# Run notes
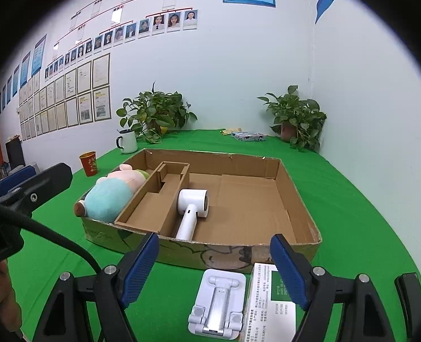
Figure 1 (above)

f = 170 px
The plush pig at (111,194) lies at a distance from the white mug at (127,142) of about 23 inches.
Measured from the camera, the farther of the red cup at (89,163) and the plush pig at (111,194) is the red cup.
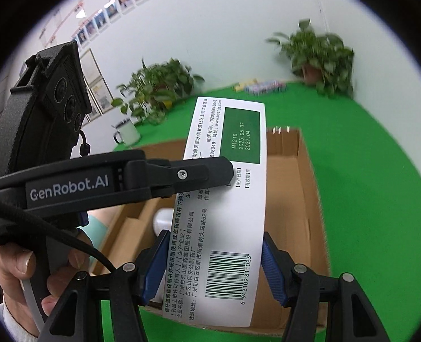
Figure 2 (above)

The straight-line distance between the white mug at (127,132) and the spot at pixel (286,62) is 37 inches.
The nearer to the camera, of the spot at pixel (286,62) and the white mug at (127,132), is the white mug at (127,132).
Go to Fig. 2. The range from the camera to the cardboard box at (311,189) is 9 inches.
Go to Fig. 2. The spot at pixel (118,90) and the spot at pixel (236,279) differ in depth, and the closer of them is the spot at pixel (236,279).
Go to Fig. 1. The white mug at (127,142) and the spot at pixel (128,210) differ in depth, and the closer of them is the spot at pixel (128,210).
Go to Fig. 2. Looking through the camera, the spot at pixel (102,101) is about 49 inches away.
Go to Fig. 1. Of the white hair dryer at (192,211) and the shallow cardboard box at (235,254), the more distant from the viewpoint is the white hair dryer.
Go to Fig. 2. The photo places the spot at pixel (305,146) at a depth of 11 inches.
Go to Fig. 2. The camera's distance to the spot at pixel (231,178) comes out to 5 inches.
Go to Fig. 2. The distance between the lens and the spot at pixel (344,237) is 8 inches.
